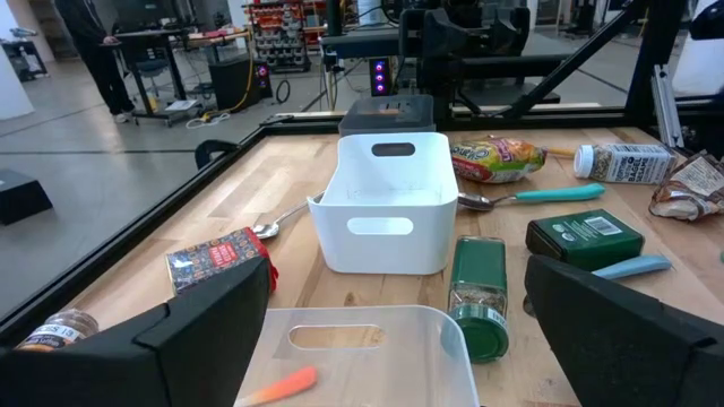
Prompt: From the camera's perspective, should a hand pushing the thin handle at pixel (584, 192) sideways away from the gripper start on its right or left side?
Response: left

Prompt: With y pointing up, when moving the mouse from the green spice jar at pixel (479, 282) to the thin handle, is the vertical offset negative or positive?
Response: positive

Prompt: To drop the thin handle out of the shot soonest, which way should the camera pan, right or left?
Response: left

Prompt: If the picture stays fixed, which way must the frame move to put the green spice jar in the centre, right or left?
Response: right

